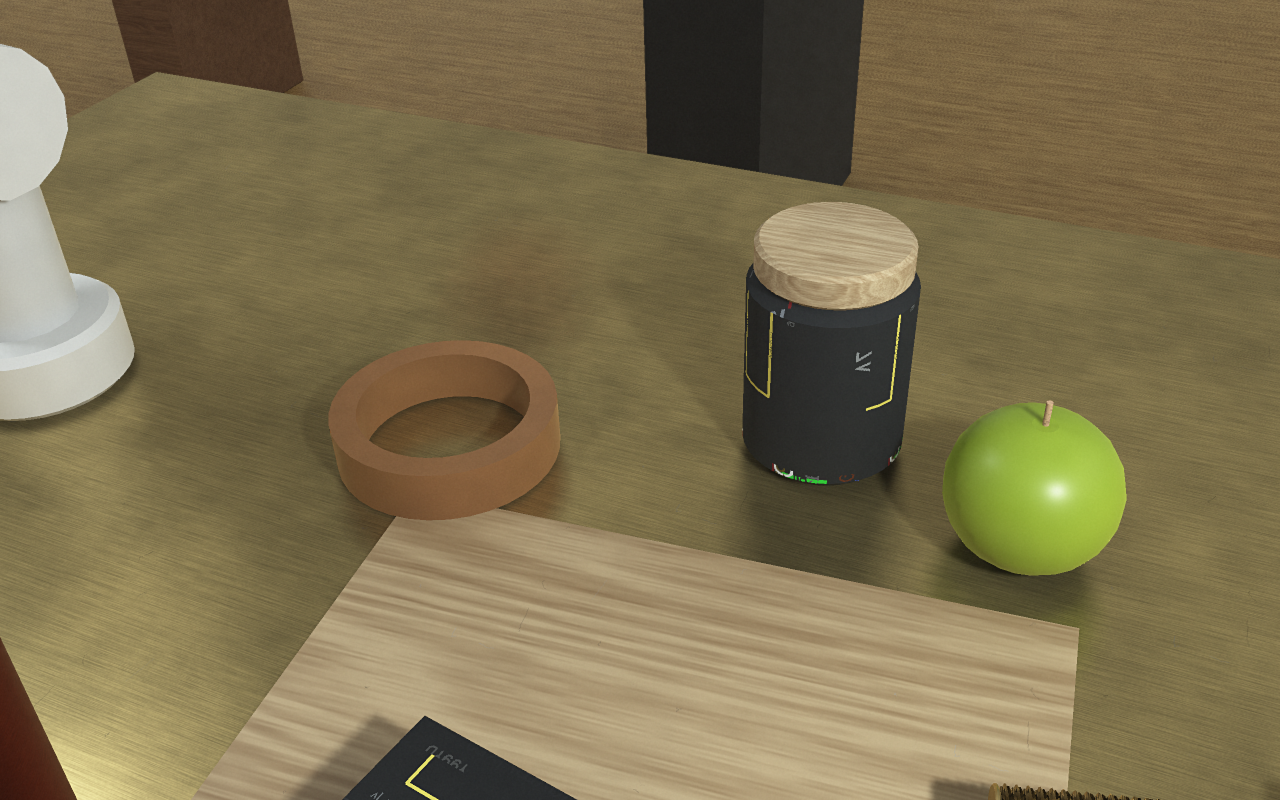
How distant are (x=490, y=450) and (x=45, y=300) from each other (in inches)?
9.07

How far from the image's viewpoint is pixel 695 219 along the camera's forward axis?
0.73 meters

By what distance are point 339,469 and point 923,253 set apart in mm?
341

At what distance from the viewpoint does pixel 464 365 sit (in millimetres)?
585

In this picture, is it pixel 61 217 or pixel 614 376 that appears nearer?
pixel 614 376

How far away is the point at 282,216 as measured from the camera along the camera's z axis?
75.0cm

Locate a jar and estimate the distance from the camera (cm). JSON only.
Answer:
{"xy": [829, 341], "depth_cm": 48.7}

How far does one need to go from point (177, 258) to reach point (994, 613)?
1.603 ft

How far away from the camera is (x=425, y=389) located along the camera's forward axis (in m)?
0.59

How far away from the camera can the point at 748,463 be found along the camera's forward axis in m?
0.55

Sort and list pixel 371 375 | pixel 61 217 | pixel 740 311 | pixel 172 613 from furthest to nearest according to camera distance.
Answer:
pixel 61 217 → pixel 740 311 → pixel 371 375 → pixel 172 613

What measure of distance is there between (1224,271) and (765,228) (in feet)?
1.00

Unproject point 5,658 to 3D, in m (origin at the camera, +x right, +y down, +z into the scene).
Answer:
(-0.172, 0.070, 0.342)

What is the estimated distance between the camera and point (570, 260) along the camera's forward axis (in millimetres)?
699

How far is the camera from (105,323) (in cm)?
59.8

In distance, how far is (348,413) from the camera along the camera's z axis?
547 mm

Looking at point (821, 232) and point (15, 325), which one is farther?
point (15, 325)

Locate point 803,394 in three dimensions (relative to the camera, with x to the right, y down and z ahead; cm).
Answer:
(6.6, -0.2, 50.5)
